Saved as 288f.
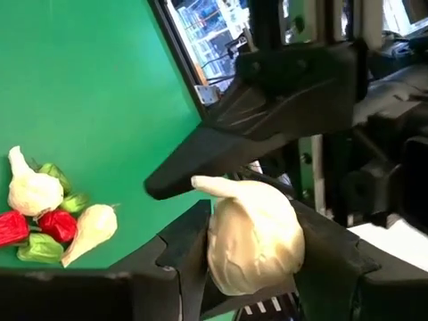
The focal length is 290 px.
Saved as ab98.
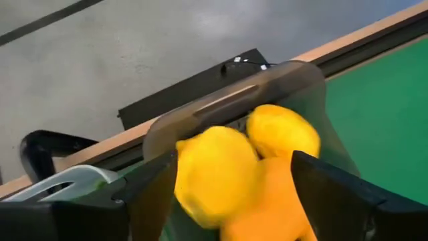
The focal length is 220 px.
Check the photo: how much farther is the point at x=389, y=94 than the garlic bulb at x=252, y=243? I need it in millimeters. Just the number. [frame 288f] 43
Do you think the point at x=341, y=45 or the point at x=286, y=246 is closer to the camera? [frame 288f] point at x=286, y=246
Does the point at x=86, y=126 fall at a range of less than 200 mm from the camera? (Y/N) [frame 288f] N
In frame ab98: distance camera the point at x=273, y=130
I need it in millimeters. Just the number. 170
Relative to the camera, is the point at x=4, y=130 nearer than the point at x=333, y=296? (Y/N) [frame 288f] N
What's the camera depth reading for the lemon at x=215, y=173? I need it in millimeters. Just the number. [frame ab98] 149
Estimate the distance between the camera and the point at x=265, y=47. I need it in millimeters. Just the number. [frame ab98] 1116
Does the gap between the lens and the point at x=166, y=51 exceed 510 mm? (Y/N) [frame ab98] Y
